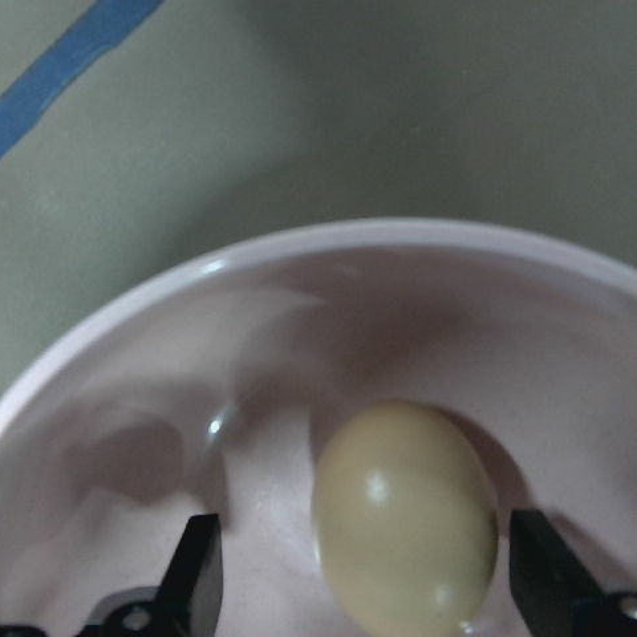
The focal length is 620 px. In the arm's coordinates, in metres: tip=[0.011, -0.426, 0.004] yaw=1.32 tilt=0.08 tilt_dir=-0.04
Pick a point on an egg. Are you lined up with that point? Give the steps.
Egg: pixel (405, 520)
Spot straight below the gripper: (363, 541)
Offset right in the picture ~ 0.007 m
Offset up in the picture ~ 0.020 m
Picture right, in the arm's axes = (cos(yaw), sin(yaw)) = (cos(1.32), sin(1.32)) = (0.248, 0.969)
Picture up, in the arm's axes = (-sin(yaw), cos(yaw)) = (-0.969, 0.248)
Move = offset right * picture right + offset up * picture up = 0.007 * (0.248, 0.969) + 0.020 * (-0.969, 0.248) = (-0.018, 0.012) m
New position = tip + move = (0.011, -0.426) + (-0.018, 0.012) = (-0.007, -0.414) m
Distance to move = sqrt((-0.018)**2 + 0.012**2) = 0.022 m
Lined up (within 0.02 m)? 0.022 >= 0.02, so no
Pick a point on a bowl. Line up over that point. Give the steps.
Bowl: pixel (198, 397)
Spot straight below the gripper: (363, 541)
Offset right in the picture ~ -0.041 m
Offset up in the picture ~ 0.041 m
Picture right, in the arm's axes = (cos(yaw), sin(yaw)) = (cos(1.32), sin(1.32)) = (0.248, 0.969)
Picture up, in the arm's axes = (-sin(yaw), cos(yaw)) = (-0.969, 0.248)
Move = offset right * picture right + offset up * picture up = -0.041 * (0.248, 0.969) + 0.041 * (-0.969, 0.248) = (-0.050, -0.030) m
New position = tip + move = (0.011, -0.426) + (-0.050, -0.030) = (-0.039, -0.456) m
Distance to move = sqrt((-0.050)**2 + (-0.030)**2) = 0.058 m
Lined up to begin with (within 0.02 m)? 0.058 >= 0.02, so no
